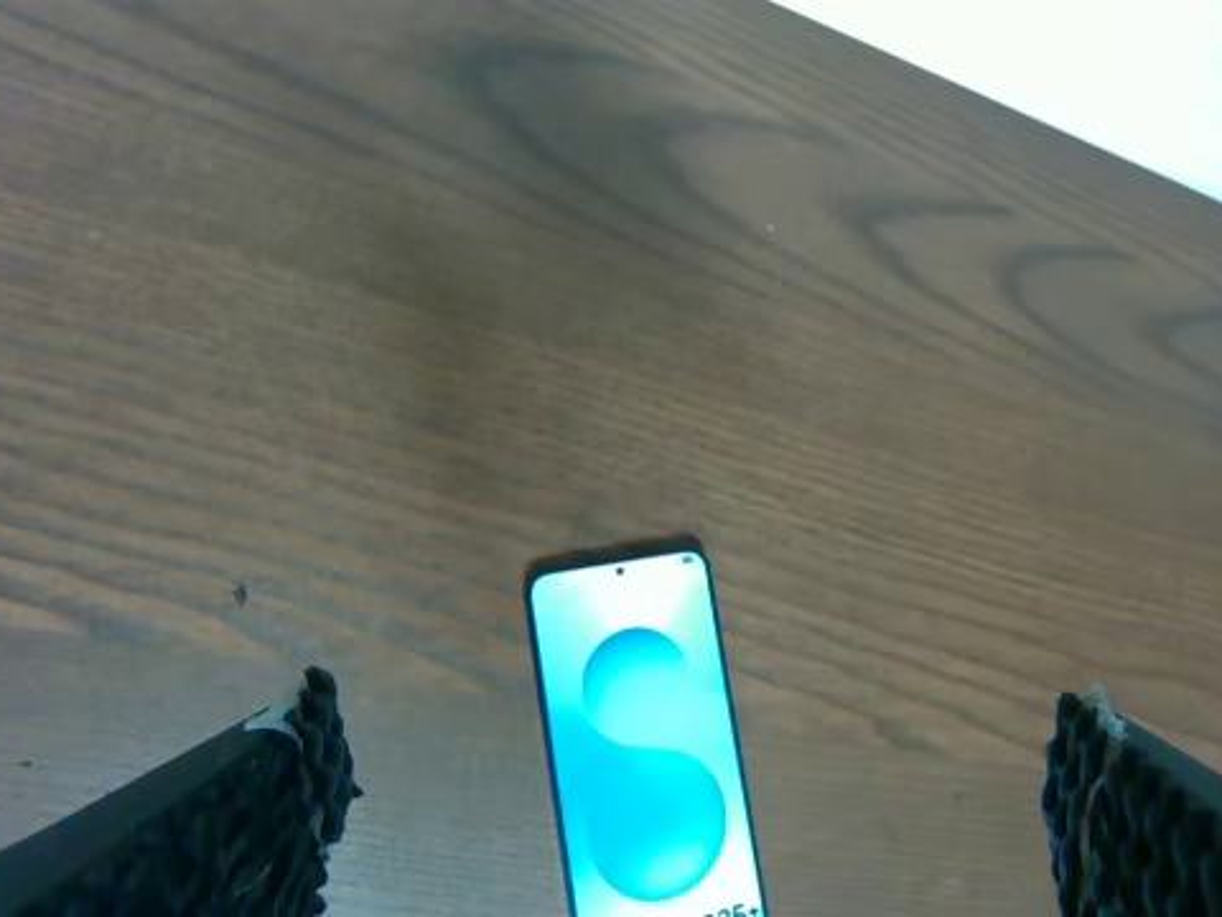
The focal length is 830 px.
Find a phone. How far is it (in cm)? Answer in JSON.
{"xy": [653, 803], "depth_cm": 31.3}
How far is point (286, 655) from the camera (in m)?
0.288
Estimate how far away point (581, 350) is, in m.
0.347
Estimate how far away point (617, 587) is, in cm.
32.5
